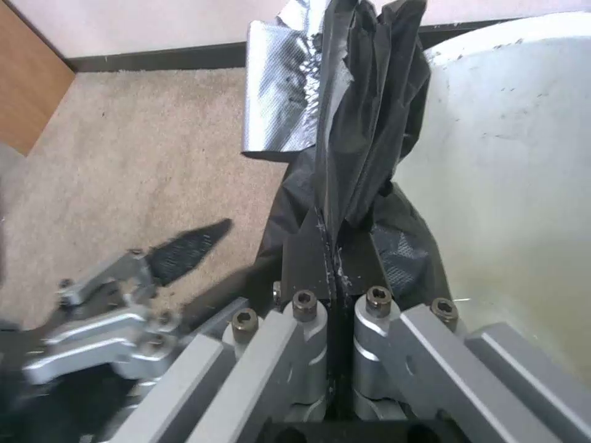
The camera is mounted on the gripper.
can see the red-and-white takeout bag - False.
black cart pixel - Not found.
bunched trash bag in frame - True.
